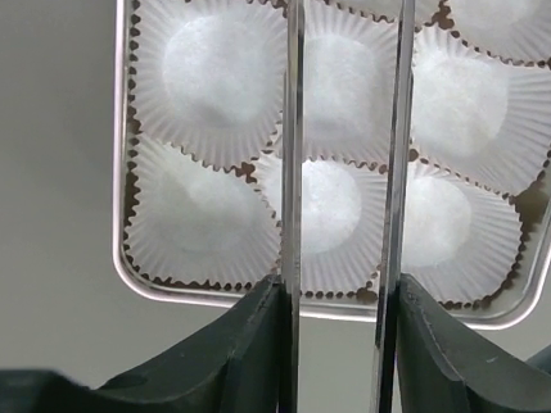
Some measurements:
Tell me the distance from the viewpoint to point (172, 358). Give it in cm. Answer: 8.8 cm
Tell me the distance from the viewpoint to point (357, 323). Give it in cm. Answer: 27.3 cm
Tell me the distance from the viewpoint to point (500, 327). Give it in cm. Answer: 21.2 cm
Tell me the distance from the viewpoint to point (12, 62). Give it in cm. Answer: 23.8 cm
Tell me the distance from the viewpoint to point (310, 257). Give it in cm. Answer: 23.2 cm
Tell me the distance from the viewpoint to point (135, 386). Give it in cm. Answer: 7.1 cm
